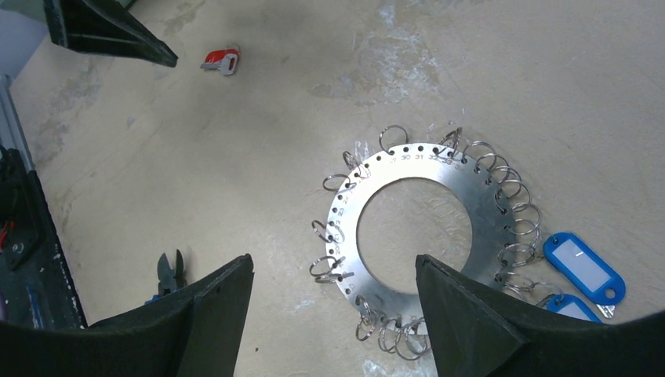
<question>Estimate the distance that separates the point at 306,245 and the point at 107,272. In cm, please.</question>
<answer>26.2</answer>
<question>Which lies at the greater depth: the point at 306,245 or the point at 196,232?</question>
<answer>point at 196,232</answer>
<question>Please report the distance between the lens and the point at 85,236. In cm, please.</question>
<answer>42.0</answer>
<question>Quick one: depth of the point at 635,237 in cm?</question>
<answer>20.0</answer>
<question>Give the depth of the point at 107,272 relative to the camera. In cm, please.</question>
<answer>38.8</answer>
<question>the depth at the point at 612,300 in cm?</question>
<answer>19.6</answer>
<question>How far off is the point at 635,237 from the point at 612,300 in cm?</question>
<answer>4.0</answer>
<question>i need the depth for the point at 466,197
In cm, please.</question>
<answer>24.3</answer>
